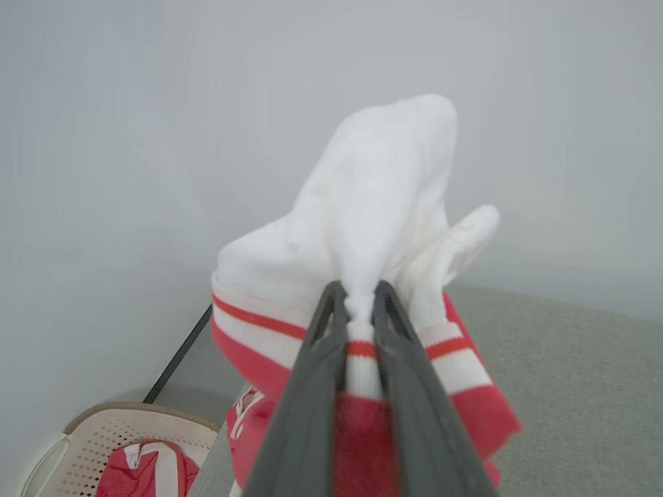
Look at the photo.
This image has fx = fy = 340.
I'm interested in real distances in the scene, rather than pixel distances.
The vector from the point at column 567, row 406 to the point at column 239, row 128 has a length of 21.3 inches.
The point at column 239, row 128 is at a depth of 20.7 inches.
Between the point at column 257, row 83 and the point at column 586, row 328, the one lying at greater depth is the point at column 257, row 83.
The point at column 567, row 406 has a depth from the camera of 11.9 inches.
